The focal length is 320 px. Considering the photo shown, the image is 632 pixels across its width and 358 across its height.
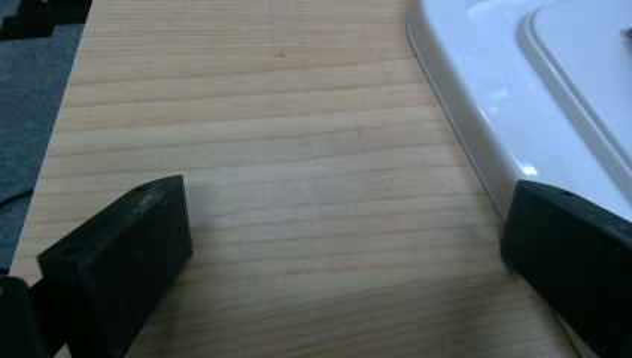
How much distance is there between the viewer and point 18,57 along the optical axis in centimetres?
92.1

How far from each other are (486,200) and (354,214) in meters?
0.043

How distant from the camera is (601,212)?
62 millimetres

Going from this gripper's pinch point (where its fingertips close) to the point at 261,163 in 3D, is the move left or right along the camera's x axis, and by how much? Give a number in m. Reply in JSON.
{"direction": "left", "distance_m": 0.028}

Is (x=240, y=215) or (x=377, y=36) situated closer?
(x=240, y=215)

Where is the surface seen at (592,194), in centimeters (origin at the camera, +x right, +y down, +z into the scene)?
(8.9, 0.5, 10.3)

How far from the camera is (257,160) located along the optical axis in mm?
108

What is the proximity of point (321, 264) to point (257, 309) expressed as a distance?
0.021 metres

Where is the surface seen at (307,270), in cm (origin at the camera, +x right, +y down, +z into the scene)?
(-0.2, 2.6, 9.3)

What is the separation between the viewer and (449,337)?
0.086m

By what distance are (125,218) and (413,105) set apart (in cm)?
9.8

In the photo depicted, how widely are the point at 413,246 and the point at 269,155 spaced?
2.14 inches

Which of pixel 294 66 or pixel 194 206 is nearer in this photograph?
pixel 194 206

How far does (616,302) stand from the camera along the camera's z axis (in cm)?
6.0

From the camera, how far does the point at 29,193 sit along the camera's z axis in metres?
0.742

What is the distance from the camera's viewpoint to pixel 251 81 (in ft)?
0.402

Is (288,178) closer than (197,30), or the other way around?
(288,178)

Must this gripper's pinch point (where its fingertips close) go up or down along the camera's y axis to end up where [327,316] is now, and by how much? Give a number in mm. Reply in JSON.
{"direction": "down", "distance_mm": 30}

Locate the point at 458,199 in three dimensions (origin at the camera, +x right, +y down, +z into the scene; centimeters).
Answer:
(4.5, 0.6, 10.3)

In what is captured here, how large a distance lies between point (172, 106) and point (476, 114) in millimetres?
106

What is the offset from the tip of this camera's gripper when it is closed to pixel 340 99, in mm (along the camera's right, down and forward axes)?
(-1, -37, 6)

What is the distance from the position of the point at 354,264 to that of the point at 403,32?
9.9 centimetres

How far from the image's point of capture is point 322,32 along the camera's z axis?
134 millimetres

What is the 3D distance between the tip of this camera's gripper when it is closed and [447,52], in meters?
0.066

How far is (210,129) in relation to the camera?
0.113 meters
